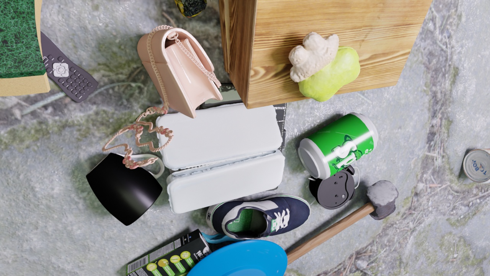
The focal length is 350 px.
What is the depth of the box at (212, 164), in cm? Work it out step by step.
Edges: (162, 160), (283, 140)
Actual span ≈ 20.5 cm
Span in pixels = sqrt((283 - 162)^2 + (160 - 140)^2) = 123 px
Depth = focal length * actual span / span in pixels = 350 * 20.5 / 123 = 58.3 cm
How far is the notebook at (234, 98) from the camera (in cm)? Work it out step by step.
Edges: (199, 105), (284, 147)
Actual span ≈ 17.4 cm
Span in pixels = sqrt((284 - 199)^2 + (147 - 105)^2) = 95 px
Depth = focal length * actual span / span in pixels = 350 * 17.4 / 95 = 64.1 cm
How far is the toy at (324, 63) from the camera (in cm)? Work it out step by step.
Edges: (299, 91), (355, 50)
Actual span ≈ 9.4 cm
Span in pixels = sqrt((355 - 299)^2 + (91 - 50)^2) = 69 px
Depth = focal length * actual span / span in pixels = 350 * 9.4 / 69 = 47.7 cm
